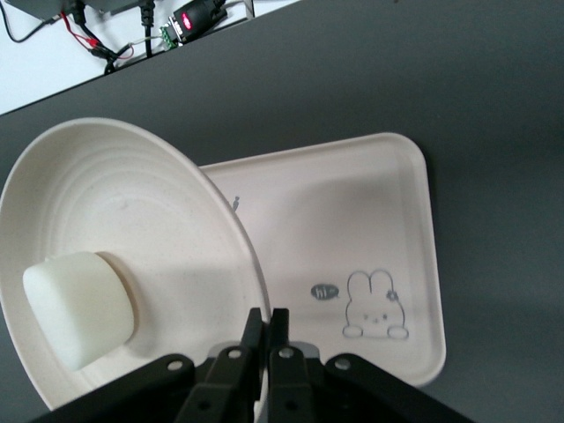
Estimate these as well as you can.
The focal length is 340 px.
(1) Compute the depth of the surface at x=404, y=138 in camera coordinates.
1: 302 mm
2: 146 mm
Solution: 1
(2) Camera distance of the surface at x=279, y=173?
1: 556 mm
2: 350 mm
Solution: 2
(3) Say the depth of the surface at x=252, y=100.
1: 513 mm
2: 724 mm
3: 364 mm
4: 1021 mm
Solution: 3
(4) What's the distance between the surface at x=252, y=100 and the surface at x=308, y=366?
1: 145 mm
2: 304 mm
Solution: 2
(5) What depth does the camera see the surface at x=308, y=366 at?
1: 119 mm
2: 168 mm
3: 238 mm
4: 84 mm
Solution: 1
(6) Could you check if the surface at x=151, y=137 is closer to the camera than 84 mm?
1: No
2: Yes
Solution: 1
(7) Need the farther of the surface at x=437, y=377 and the surface at x=119, y=359 from the camera.
1: the surface at x=119, y=359
2: the surface at x=437, y=377
Solution: 2
(8) Between the surface at x=279, y=173 and the surface at x=404, y=138, how far is it?
1: 221 mm
2: 123 mm
Solution: 2
